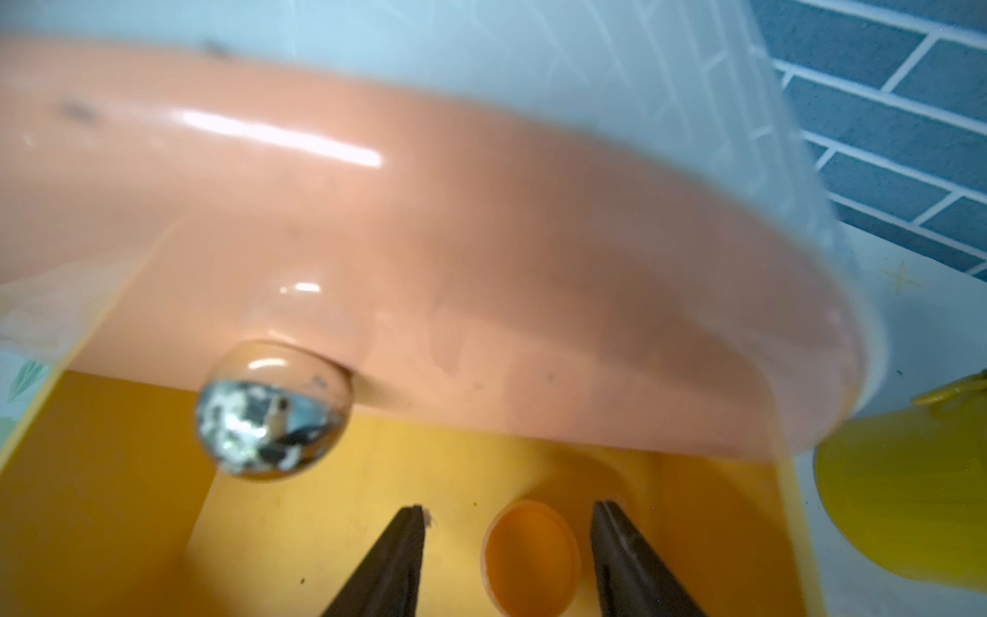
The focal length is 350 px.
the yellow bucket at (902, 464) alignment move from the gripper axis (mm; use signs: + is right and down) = [+221, +62]
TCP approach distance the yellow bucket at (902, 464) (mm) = 76
